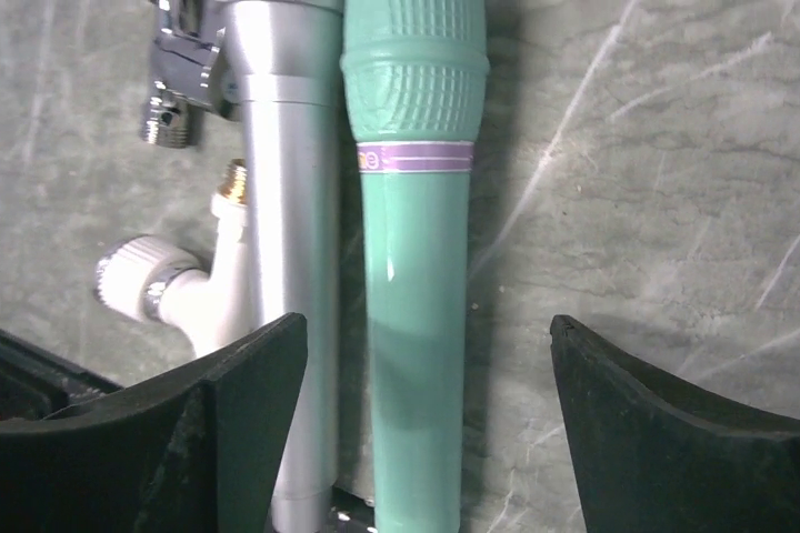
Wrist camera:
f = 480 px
On which side, left or right, of the fingers is the white plastic fitting?
Answer:
left
How much more must the gripper move forward for its fingers to be level with the white plastic fitting?
Answer:
4.3 cm
